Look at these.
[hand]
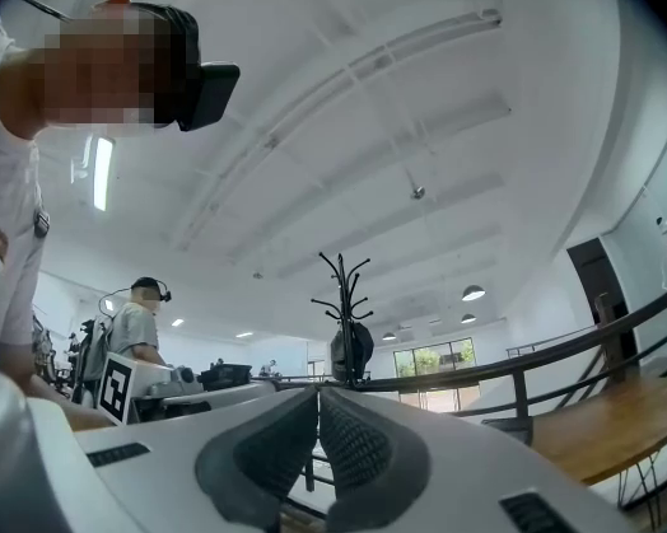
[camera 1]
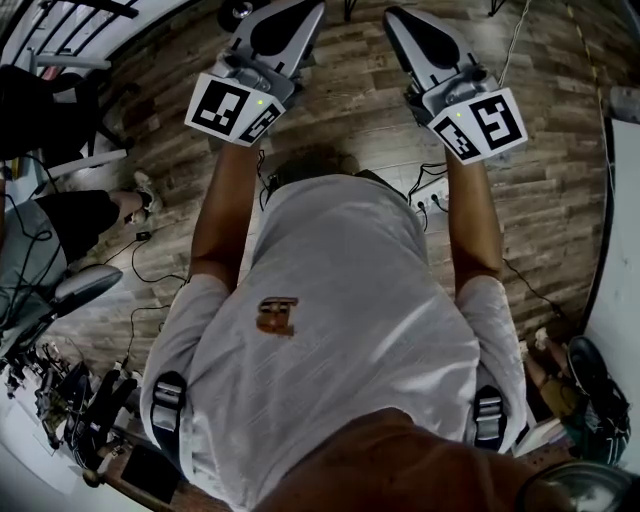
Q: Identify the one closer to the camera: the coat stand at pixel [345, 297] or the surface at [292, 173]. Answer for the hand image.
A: The coat stand at pixel [345, 297].
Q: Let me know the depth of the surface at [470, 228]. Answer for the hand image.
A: 4.42 metres.
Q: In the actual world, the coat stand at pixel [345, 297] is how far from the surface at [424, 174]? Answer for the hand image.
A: 3.25 metres.
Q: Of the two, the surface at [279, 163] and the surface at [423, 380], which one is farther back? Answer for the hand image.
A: The surface at [279, 163].
